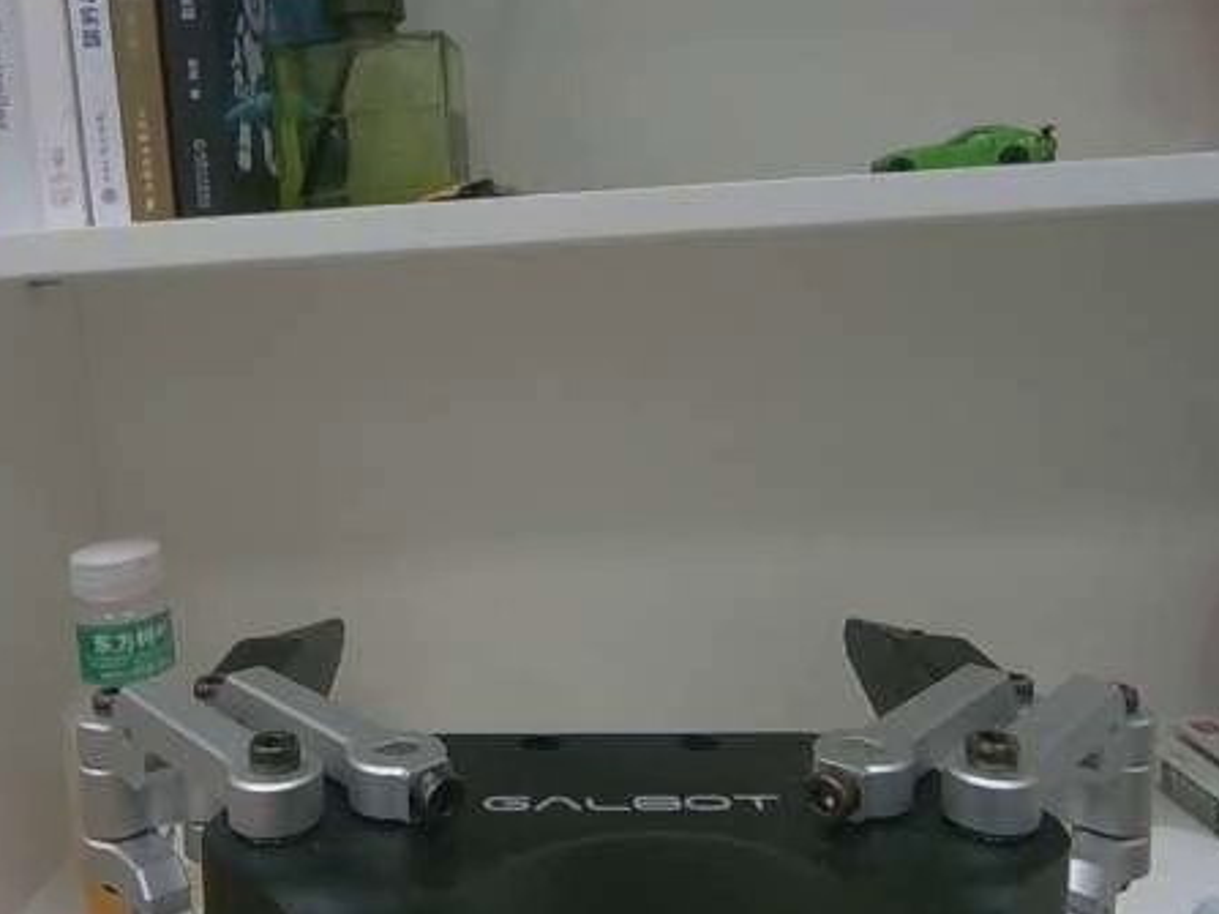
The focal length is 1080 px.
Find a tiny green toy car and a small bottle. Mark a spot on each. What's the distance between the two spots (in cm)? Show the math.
Tiny green toy car: pixel (994, 145), depth ≈ 48.7 cm
Small bottle: pixel (369, 99), depth ≈ 52.8 cm
Difference across the image ≈ 29.3 cm
Depth difference = 52.8 − 48.7 = 4.1 cm
Distance = √(difference across the image² + depth difference²) = √(29.3² + 4.1²) = 29.6 cm
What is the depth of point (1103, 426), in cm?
65.8
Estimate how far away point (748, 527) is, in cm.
67.4
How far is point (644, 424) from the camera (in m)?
0.67
